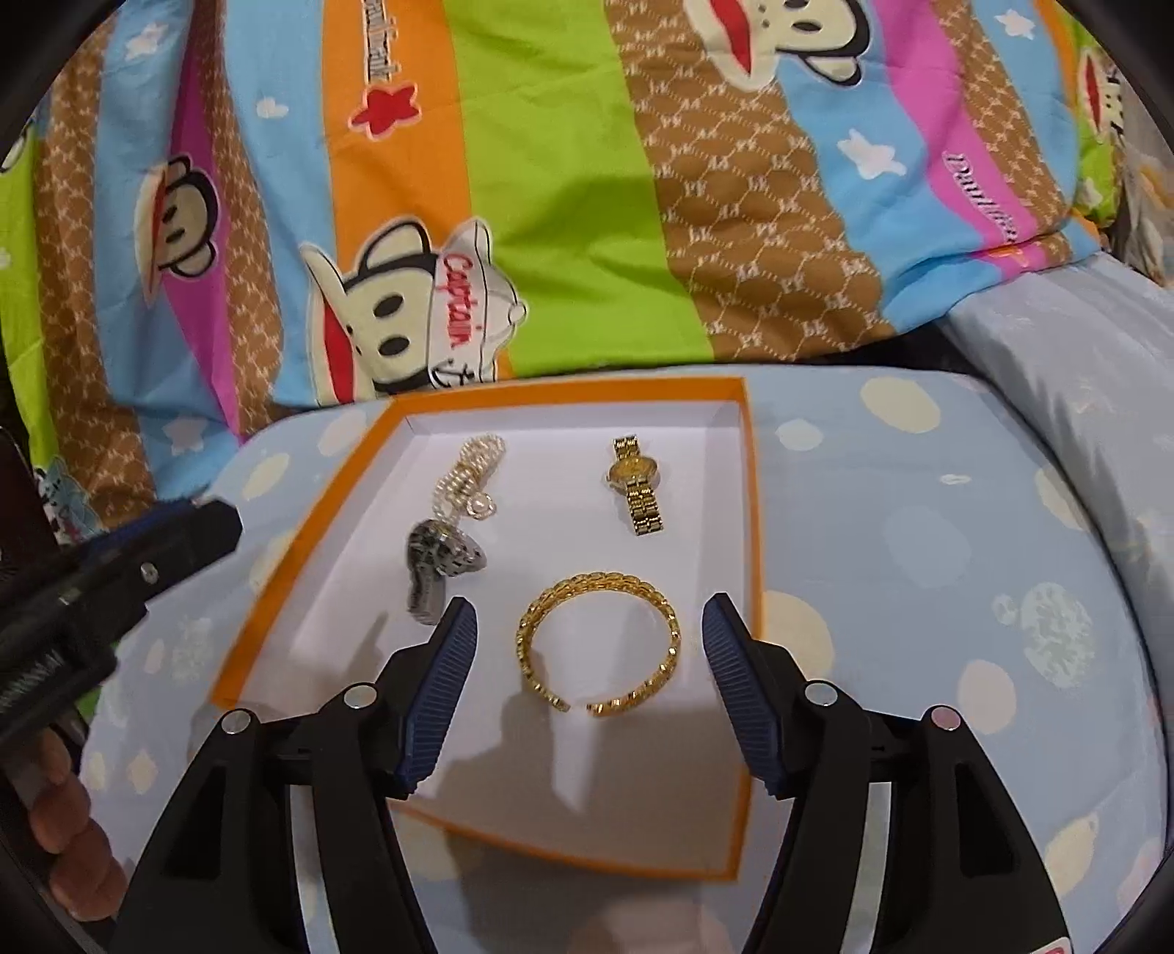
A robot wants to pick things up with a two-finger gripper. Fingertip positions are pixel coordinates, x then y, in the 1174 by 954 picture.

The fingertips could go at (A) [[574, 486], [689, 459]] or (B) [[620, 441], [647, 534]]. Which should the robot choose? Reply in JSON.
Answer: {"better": "A", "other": "slips"}

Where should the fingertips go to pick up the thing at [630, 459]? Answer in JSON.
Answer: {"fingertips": [[569, 481], [700, 485]]}

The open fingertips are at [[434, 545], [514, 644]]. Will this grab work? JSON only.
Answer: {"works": false, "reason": "finger_hits_object"}

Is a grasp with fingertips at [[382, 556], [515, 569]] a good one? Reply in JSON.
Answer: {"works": true}

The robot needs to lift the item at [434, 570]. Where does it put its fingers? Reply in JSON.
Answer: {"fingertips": [[396, 552], [470, 591]]}

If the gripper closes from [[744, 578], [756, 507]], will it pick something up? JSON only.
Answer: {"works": false, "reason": "too_narrow"}

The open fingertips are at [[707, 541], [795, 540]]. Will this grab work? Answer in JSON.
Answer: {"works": true}

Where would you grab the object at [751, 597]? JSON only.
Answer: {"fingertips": [[718, 548], [784, 549]]}

